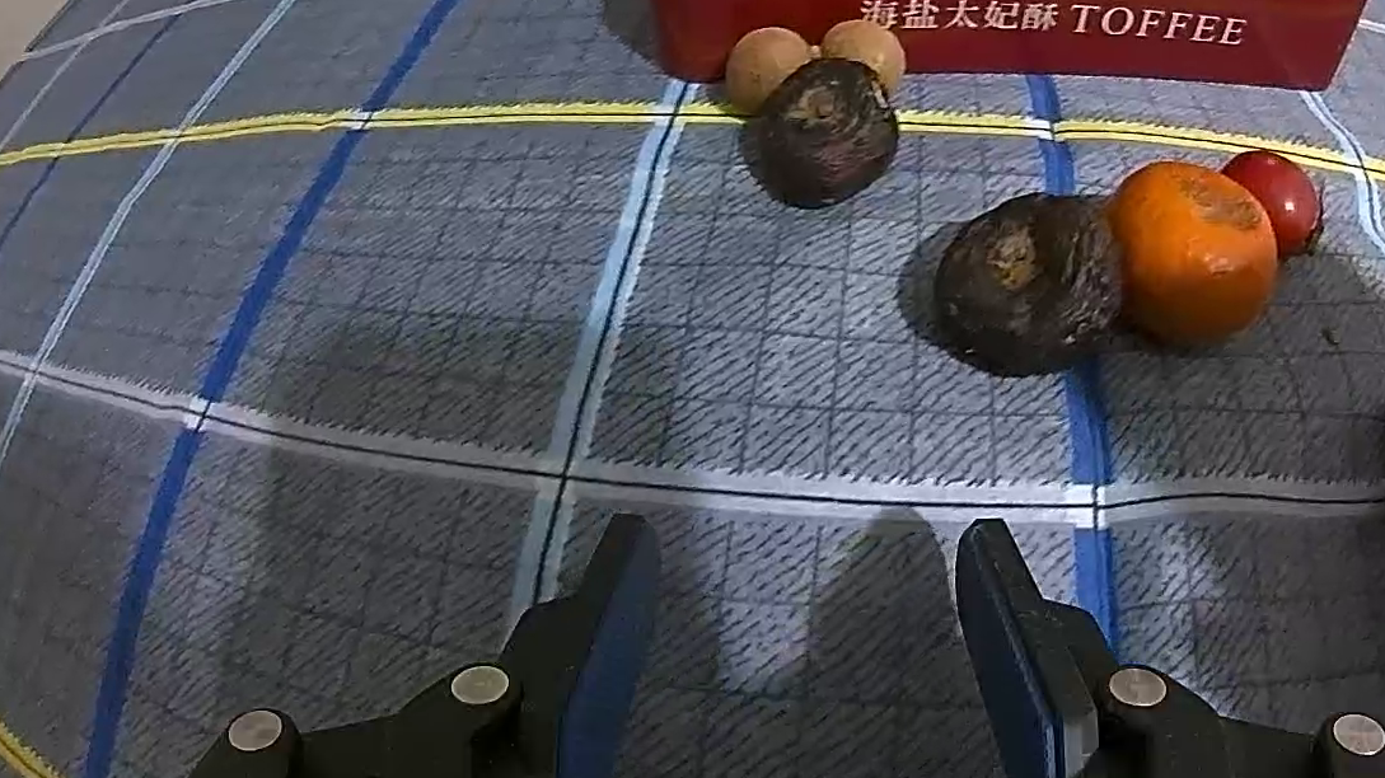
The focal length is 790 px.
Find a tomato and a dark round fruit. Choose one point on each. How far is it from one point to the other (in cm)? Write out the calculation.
Tomato: at (1269, 173), depth ≈ 16.4 cm
Dark round fruit: at (1029, 289), depth ≈ 14.5 cm
Difference across the image ≈ 7.6 cm
Depth difference = 16.4 − 14.5 = 1.9 cm
Total distance = √(difference across the image² + depth difference²) = √(7.6² + 1.9²) = 7.8 cm
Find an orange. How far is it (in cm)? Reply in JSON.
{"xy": [1198, 254], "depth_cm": 14.5}
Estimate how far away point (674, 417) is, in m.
0.156
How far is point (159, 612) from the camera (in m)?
0.125
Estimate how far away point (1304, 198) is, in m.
0.162
